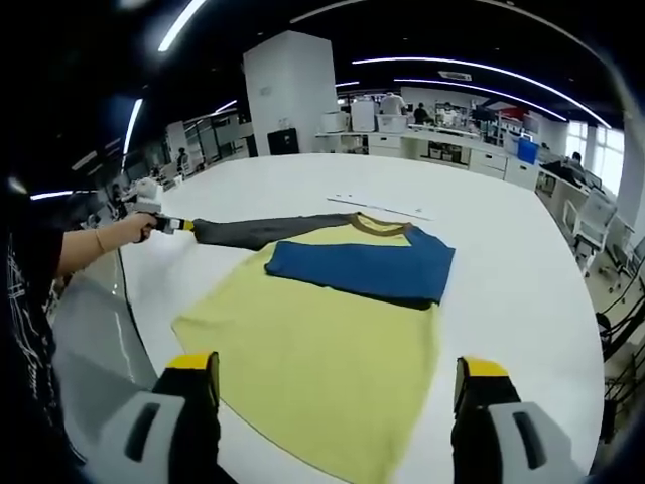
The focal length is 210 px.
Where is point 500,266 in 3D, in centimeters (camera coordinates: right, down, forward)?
(31.1, 1.5, 30.6)

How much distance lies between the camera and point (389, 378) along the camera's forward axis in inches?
7.77

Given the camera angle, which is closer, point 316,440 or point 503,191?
point 316,440

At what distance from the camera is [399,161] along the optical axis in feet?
2.95

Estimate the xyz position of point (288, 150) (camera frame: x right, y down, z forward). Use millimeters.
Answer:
(-585, -1418, 2496)

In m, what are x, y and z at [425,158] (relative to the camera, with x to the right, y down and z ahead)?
(1.940, -2.094, 3.806)

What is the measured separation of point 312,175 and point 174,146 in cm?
611.2

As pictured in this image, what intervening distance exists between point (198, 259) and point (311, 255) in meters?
0.28

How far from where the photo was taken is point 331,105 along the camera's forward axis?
8.977 ft

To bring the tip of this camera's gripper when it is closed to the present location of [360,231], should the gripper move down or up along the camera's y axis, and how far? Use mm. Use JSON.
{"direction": "up", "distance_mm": 111}

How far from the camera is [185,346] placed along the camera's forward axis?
240mm

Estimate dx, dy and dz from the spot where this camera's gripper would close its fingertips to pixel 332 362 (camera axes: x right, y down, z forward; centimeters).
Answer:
(-1.3, 6.2, 9.3)

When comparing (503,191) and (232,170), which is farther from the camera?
(232,170)

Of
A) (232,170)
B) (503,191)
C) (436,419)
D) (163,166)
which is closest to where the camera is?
(436,419)

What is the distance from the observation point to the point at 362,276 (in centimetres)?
32.0

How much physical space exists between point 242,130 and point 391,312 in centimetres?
407.2

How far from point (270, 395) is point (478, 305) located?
0.30 metres

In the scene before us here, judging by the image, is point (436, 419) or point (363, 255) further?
point (363, 255)

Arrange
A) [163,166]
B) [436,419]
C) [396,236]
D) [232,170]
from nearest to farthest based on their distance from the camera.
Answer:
[436,419] → [396,236] → [232,170] → [163,166]

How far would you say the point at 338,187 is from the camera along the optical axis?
0.67 m

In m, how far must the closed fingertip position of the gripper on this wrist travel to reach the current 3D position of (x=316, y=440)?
0.13

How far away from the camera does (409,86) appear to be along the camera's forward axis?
168.86 inches

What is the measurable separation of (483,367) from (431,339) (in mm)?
153

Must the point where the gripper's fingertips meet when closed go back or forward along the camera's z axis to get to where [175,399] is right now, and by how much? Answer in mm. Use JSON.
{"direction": "back", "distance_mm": 77}

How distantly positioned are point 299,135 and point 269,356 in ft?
9.67

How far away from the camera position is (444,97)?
156.57 inches

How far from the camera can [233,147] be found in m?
4.93
